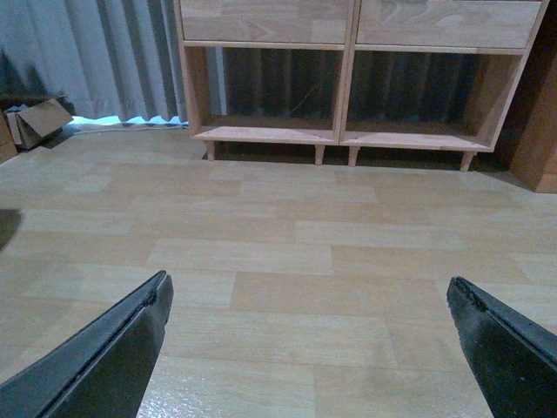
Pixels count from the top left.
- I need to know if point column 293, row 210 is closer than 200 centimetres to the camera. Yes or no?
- Yes
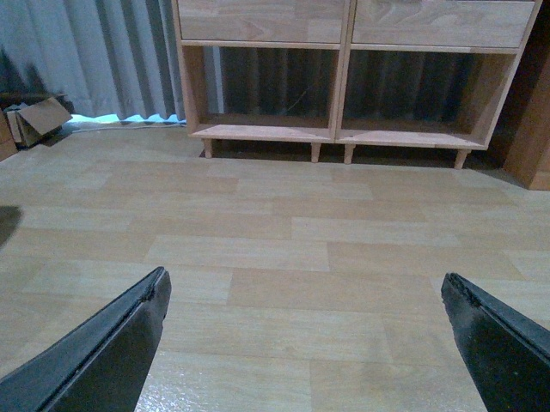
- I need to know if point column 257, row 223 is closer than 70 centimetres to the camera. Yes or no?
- No
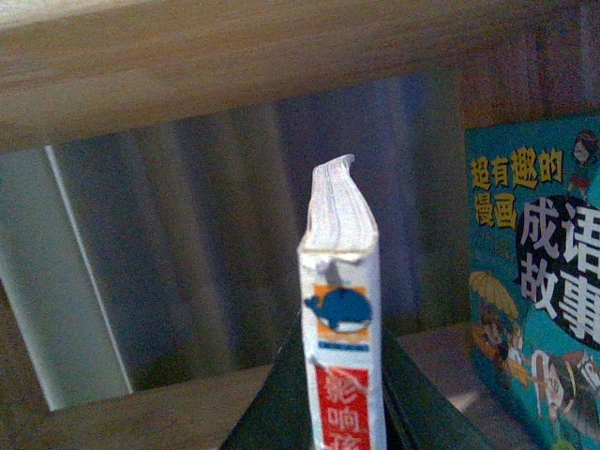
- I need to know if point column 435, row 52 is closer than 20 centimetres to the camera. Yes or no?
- No
